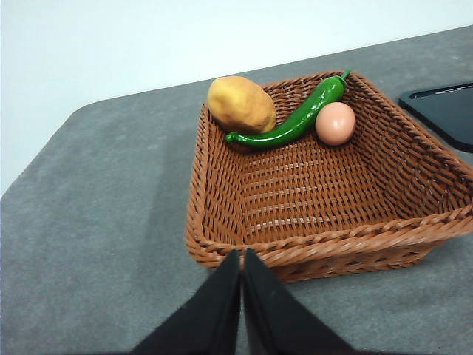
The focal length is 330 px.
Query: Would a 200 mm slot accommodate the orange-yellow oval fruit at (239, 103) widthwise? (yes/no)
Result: yes
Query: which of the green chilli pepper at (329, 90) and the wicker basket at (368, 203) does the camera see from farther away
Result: green chilli pepper
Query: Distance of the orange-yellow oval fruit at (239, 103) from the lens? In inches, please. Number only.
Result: 14.0
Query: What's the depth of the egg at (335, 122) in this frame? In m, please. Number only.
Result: 0.356
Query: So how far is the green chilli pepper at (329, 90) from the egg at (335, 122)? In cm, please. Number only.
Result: 5.7
